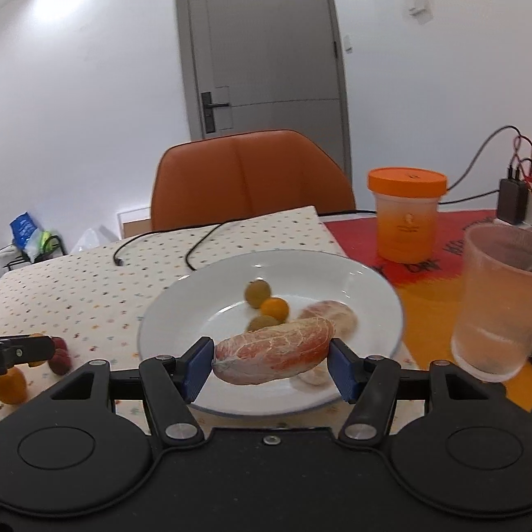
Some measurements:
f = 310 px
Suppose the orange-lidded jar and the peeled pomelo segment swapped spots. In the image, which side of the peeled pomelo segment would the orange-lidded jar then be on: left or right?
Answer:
left
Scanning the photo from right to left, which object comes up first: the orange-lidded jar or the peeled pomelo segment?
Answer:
the orange-lidded jar
